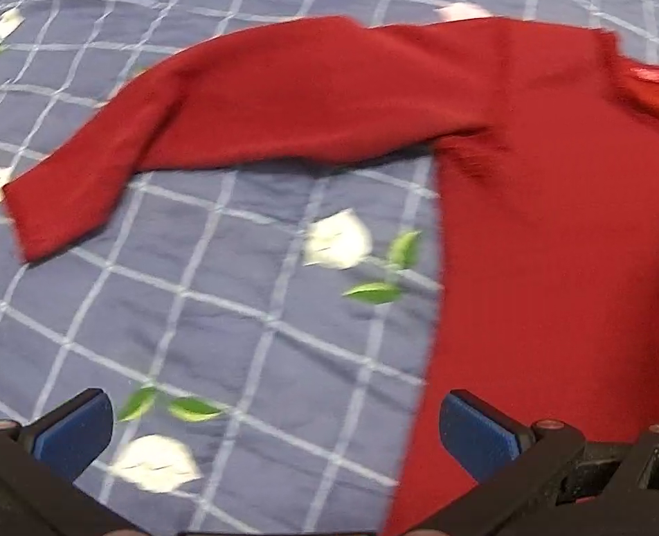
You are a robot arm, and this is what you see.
Euclidean the spot at pixel 512,329–the blue checked floral quilt seen at 203,275	0.223 metres.
distance camera to the blue checked floral quilt seen at 203,275	0.365 metres.
the spot at pixel 381,127 depth estimate	0.383 metres.
farther-by the spot at pixel 64,40 vs the spot at pixel 291,305	0.102 metres.
est. distance the spot at pixel 291,305 to the spot at pixel 635,359	0.258 metres.
spatial distance the spot at pixel 381,127 to the spot at pixel 249,365	0.202 metres.
distance between the spot at pixel 10,323 and the spot at pixel 64,40	0.311 metres.
the spot at pixel 512,329 distance to camera	0.337 metres.
